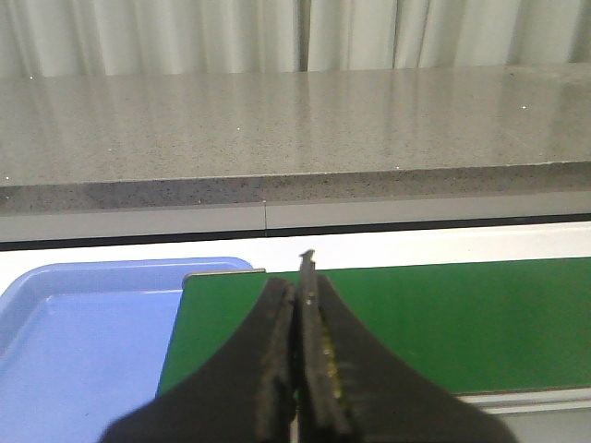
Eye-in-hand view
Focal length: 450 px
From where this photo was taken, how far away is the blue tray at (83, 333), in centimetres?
Around 46.3 centimetres.

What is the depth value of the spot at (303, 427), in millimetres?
Roughly 85 millimetres from the viewpoint.

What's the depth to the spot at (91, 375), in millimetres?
416 millimetres or so.

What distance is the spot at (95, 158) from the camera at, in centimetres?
That's 63.9 centimetres.

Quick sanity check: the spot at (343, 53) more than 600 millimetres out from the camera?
Yes.

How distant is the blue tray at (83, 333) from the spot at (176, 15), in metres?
Looks like 0.819 metres.

